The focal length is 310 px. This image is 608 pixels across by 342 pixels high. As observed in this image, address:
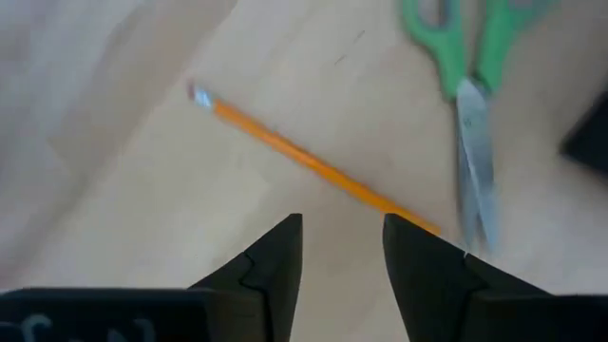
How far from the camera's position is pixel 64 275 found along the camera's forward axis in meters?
0.208

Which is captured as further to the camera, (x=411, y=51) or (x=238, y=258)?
(x=411, y=51)

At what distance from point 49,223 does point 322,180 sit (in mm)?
189

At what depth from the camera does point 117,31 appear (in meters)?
0.200

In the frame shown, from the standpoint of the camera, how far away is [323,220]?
19.0 centimetres

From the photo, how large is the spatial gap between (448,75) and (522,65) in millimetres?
44

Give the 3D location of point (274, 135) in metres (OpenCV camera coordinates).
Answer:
(-0.020, -0.024, 0.190)

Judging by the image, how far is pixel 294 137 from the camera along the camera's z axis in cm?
19.0

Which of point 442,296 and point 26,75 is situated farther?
point 26,75

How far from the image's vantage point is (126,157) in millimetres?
202

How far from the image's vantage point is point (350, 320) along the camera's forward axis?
0.190 m

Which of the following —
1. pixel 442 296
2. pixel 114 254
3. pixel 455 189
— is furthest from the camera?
pixel 114 254

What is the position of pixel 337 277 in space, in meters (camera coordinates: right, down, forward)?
(0.019, 0.064, 0.190)

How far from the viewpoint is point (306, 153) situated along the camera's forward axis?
0.188 metres

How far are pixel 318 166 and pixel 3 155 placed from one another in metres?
0.218

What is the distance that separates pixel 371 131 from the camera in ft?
0.609

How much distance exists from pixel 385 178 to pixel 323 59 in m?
0.081

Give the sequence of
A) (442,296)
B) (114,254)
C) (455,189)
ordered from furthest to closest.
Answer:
1. (114,254)
2. (455,189)
3. (442,296)

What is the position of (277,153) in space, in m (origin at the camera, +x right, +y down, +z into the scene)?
(-0.018, -0.013, 0.191)

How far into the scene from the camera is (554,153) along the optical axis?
0.576ft

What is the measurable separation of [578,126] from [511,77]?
0.045 metres

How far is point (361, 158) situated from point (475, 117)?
68 mm

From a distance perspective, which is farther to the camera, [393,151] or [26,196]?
[26,196]
